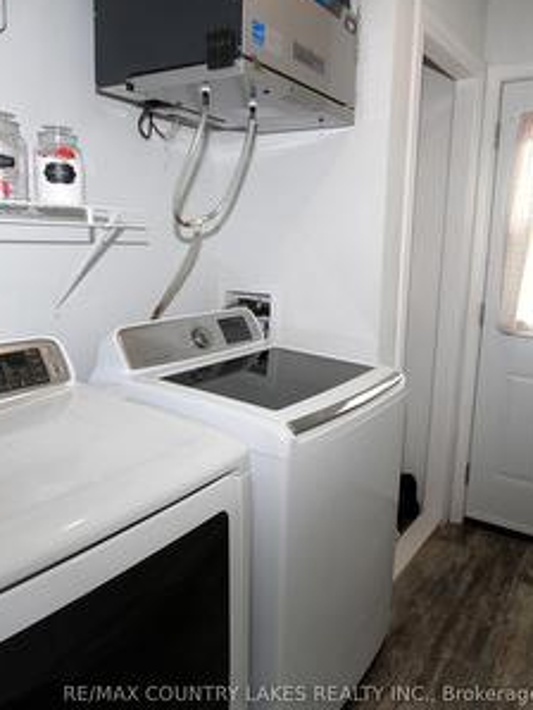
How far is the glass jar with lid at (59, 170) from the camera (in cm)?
130.0
